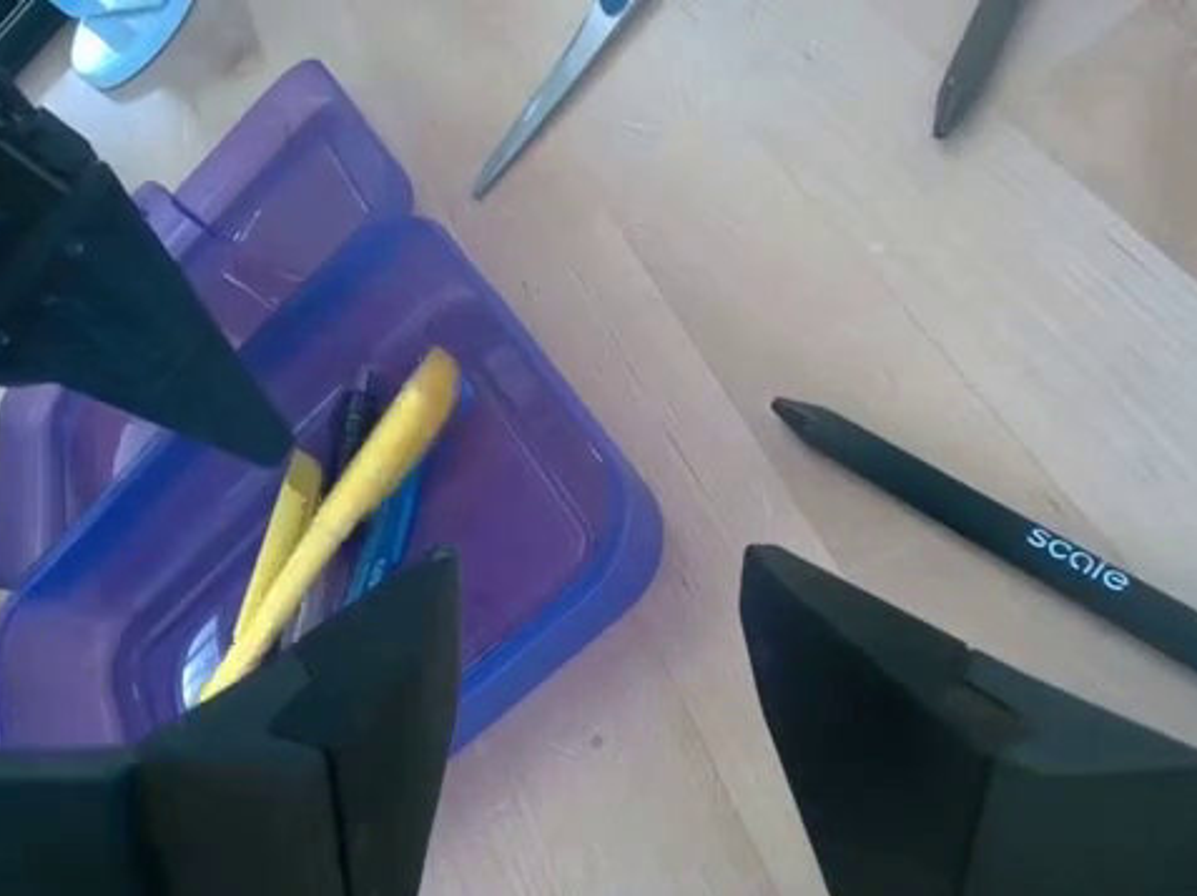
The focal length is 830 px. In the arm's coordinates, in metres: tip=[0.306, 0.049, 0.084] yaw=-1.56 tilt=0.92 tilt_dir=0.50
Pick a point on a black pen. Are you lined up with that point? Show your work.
Black pen: at (1045, 558)
Spot straight below the gripper: (810, 686)
Offset right in the image: about 0.050 m
Offset up in the image: about 0.021 m
Image right, in the arm's axes = (cos(yaw), sin(yaw)) = (cos(-1.56), sin(-1.56)) = (0.011, -1.000)
Image up, in the arm's axes = (-sin(yaw), cos(yaw)) = (1.000, 0.011)
Move = offset right * image right + offset up * image up = 0.050 * (0.011, -1.000) + 0.021 * (1.000, 0.011) = (0.022, -0.050) m
New position = tip + move = (0.306, 0.049) + (0.022, -0.050) = (0.328, -0.001) m
Length of the move = sqrt(0.022^2 + (-0.050)^2) = 0.055 m
Lined up (within 0.02 m)? 0.055 >= 0.02, so no
